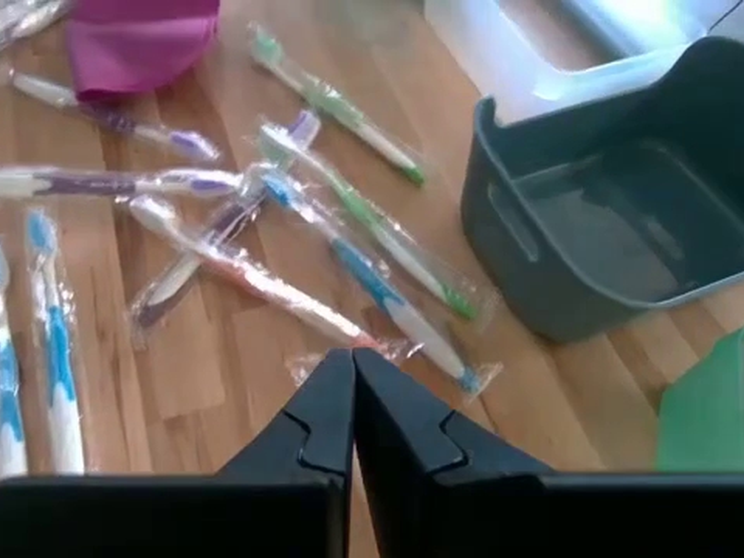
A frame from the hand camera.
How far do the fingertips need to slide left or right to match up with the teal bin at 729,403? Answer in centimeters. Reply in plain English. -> Centering the tool tip on the teal bin at 729,403 calls for a sideways translation of 17.2 cm to the right.
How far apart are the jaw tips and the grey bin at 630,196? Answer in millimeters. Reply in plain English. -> Measured at the fingertips, my distance to the grey bin at 630,196 is 321 mm.
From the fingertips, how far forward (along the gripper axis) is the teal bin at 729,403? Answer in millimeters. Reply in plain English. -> Ignoring sideways offset, the teal bin at 729,403 is ahead of the fingertips along the approach axis by 91 mm.
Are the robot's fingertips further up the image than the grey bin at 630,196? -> No.
